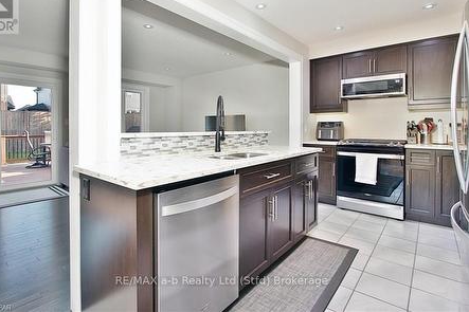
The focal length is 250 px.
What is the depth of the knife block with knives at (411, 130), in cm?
349.2
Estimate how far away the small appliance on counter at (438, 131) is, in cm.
331.4
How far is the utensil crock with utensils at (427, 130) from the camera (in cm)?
341.0
